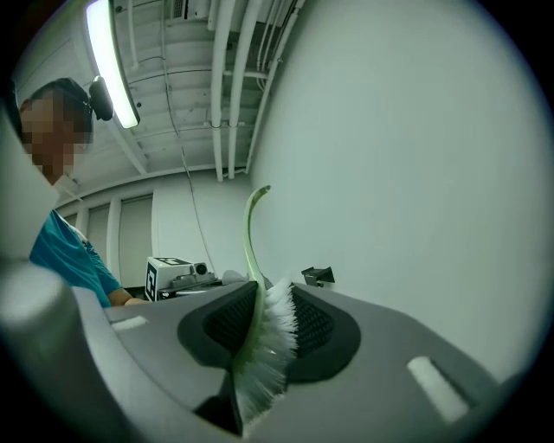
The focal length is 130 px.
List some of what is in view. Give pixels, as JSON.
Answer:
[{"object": "tube light", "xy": [110, 64]}]

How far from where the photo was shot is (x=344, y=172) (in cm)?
52.6

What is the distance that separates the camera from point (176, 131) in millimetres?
1240

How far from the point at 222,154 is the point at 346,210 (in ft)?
6.215

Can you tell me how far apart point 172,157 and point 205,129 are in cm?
67.4

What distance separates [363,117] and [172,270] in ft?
2.324

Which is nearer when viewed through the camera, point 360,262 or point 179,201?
point 360,262

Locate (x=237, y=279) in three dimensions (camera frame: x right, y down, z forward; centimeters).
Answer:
(-4.6, 7.6, 15.1)

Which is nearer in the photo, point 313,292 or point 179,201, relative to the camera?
point 313,292

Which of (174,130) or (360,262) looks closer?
(360,262)

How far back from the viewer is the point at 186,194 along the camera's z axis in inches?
67.84

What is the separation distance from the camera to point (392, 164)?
1.088 feet

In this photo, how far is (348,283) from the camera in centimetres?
57.5

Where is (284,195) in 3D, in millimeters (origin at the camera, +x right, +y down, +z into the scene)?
(82, -181, 1076)

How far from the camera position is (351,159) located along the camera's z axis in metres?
0.476

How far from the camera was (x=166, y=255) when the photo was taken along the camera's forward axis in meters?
1.380

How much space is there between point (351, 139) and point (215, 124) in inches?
47.98

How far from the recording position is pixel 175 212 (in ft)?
5.232
